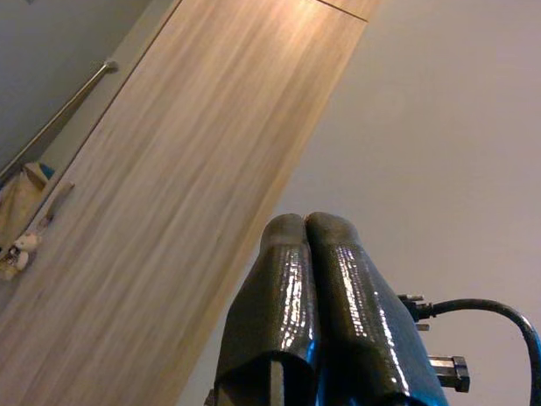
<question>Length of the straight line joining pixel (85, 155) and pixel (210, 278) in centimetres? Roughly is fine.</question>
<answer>~42 centimeters</answer>
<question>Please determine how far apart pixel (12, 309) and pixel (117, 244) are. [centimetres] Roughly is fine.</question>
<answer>~25 centimeters</answer>
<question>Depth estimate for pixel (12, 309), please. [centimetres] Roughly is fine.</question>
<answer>~77 centimeters</answer>
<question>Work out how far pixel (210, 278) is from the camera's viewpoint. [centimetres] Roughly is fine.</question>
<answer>~82 centimeters</answer>
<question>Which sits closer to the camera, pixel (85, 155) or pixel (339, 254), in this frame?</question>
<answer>Pixel (339, 254)</answer>
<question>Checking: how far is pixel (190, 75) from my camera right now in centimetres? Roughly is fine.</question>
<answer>~93 centimeters</answer>
